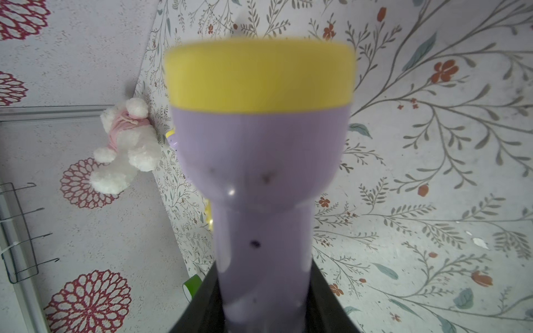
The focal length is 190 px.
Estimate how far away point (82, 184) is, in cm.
63.4
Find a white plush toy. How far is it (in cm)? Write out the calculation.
Position in the image: (132, 153)
Endpoints: (121, 191), (136, 98)
Apparent span = sqrt((136 - 121)^2 + (191 - 98)^2) = 94 px
Real span ≈ 24.9 cm
Depth = focal length * real span / apparent span = 190 * 24.9 / 94 = 50.3 cm
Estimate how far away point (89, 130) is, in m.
0.686
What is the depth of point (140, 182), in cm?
74.8
